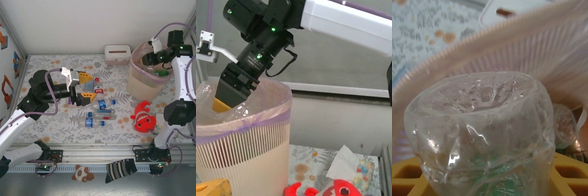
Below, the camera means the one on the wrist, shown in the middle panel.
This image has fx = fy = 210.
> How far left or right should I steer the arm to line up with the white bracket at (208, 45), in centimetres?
19.3 cm to the left or so.
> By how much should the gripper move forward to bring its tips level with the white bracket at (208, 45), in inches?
12.5 in more.
